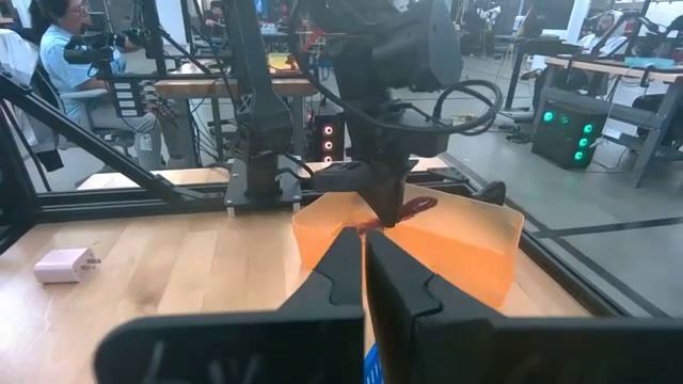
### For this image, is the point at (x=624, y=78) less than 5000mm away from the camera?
yep

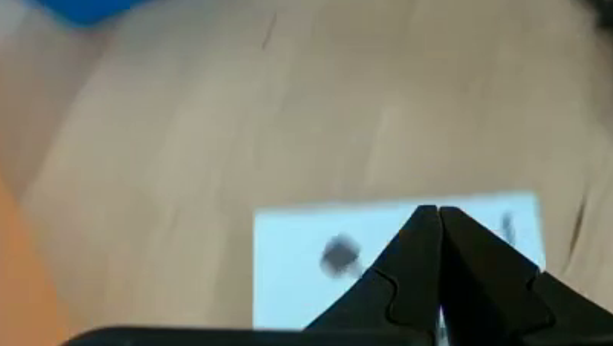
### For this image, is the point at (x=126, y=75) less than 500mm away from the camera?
yep

